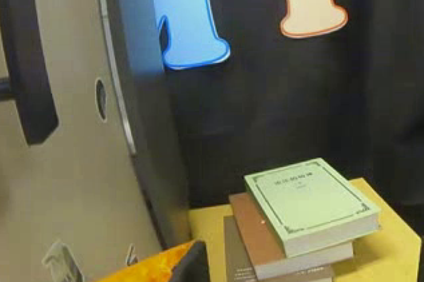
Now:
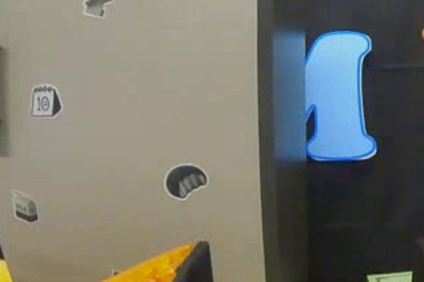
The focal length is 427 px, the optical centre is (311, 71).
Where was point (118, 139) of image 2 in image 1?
hidden
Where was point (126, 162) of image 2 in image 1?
hidden
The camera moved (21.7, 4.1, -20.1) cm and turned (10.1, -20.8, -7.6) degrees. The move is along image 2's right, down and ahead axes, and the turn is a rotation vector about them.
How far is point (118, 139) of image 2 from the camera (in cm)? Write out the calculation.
Same point in image 1: hidden, so can't triangulate
Depth by eye: about 36.1 cm
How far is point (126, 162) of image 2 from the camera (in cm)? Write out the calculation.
Same point in image 1: hidden, so can't triangulate
Depth by eye: about 35.9 cm
